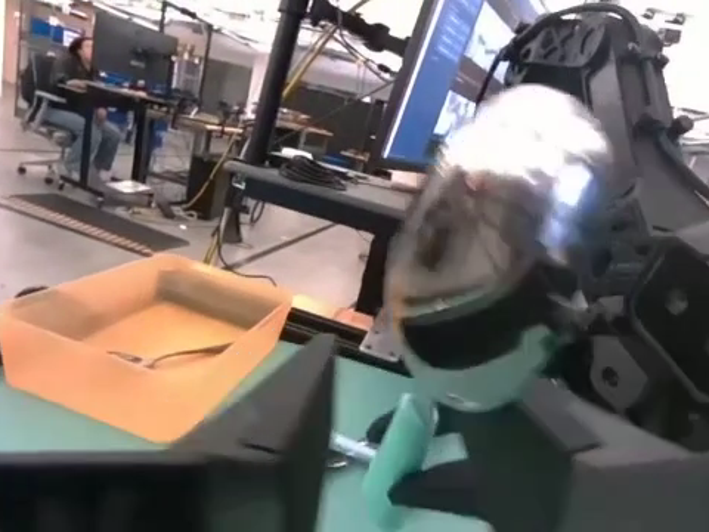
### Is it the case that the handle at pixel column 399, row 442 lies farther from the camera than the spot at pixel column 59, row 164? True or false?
false

